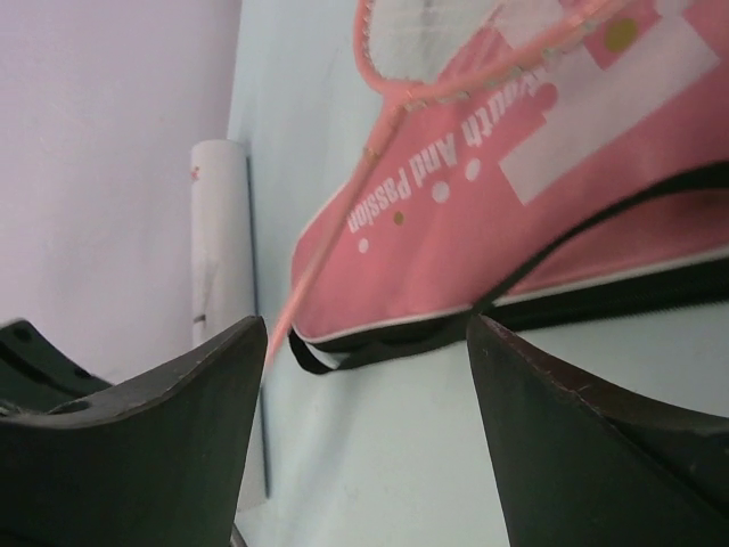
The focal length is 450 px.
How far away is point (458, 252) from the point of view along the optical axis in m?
0.236

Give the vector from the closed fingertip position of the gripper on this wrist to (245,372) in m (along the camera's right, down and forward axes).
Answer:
(-0.034, 0.010, -0.024)

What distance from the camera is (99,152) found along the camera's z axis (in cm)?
59.7

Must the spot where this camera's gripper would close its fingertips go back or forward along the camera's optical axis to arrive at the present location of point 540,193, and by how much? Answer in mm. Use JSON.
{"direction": "forward", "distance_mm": 46}

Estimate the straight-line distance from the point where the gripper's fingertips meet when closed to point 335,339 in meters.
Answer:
0.169

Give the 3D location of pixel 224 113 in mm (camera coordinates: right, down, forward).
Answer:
(-222, -250, 681)

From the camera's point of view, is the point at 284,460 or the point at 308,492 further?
the point at 284,460

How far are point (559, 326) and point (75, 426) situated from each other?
0.187 metres

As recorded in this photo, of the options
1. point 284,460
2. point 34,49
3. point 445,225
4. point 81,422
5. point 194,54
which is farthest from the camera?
point 194,54

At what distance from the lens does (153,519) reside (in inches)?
2.95

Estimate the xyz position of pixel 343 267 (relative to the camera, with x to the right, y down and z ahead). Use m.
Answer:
(-0.019, -0.007, 0.325)

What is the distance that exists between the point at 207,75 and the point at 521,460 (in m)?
0.712

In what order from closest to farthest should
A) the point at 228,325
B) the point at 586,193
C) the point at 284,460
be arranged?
1. the point at 586,193
2. the point at 284,460
3. the point at 228,325

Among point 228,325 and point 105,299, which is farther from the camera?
point 105,299

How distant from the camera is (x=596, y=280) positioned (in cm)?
17.5

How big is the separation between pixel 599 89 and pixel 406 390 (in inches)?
7.57

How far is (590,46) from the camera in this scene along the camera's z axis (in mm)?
178

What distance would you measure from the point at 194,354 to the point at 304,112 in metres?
0.370

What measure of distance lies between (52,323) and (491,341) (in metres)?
0.659

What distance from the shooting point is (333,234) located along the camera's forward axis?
336 mm

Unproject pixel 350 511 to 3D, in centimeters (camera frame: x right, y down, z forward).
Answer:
(-1.4, 17.0, 32.0)

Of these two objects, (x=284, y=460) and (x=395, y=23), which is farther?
(x=284, y=460)

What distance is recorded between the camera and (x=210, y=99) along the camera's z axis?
66.6 centimetres

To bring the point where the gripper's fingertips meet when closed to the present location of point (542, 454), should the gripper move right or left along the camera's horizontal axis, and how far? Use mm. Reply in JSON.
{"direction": "right", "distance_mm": 35}

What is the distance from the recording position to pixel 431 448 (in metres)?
0.258

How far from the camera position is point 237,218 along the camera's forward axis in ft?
1.653

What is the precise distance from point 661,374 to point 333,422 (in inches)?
9.49
